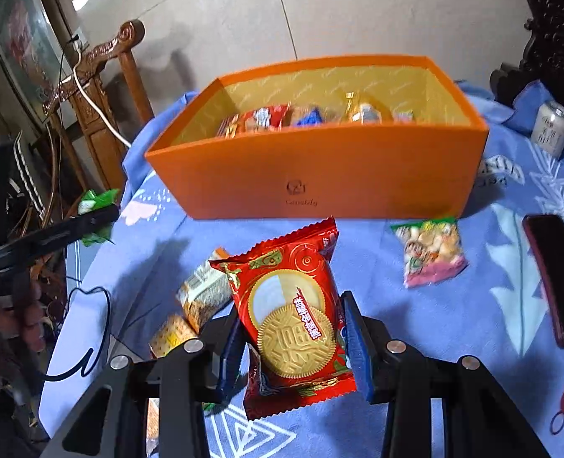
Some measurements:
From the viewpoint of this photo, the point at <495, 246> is 19.4 centimeters away.
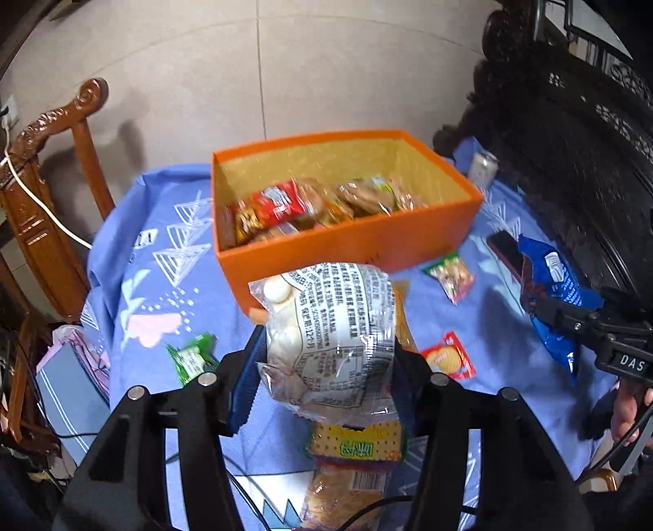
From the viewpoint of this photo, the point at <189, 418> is 5.5 centimeters away.
